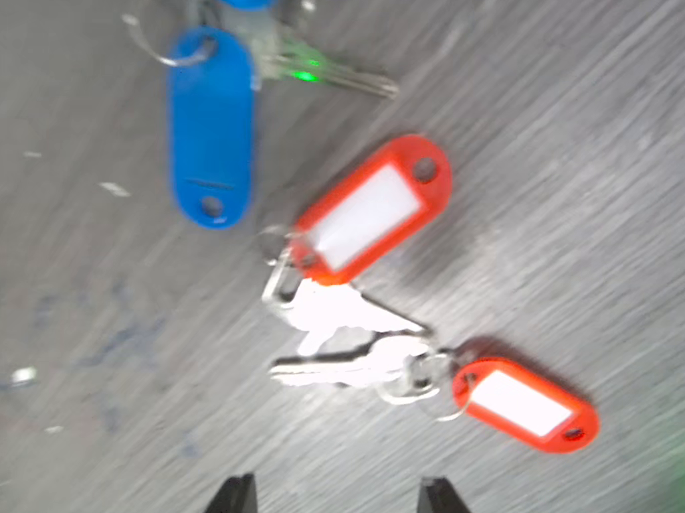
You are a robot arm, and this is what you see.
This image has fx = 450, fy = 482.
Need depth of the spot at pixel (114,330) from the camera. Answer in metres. 0.148 m
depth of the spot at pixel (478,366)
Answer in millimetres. 134 mm
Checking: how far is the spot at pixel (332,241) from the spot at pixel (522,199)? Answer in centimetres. 5.1 cm
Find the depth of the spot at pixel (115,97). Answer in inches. 4.6 in
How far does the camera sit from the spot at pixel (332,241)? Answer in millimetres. 123 mm
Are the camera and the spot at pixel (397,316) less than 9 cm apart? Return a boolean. false
